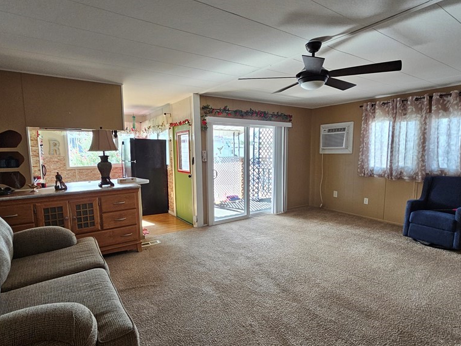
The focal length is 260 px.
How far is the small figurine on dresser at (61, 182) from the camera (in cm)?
301.4
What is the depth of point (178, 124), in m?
4.559
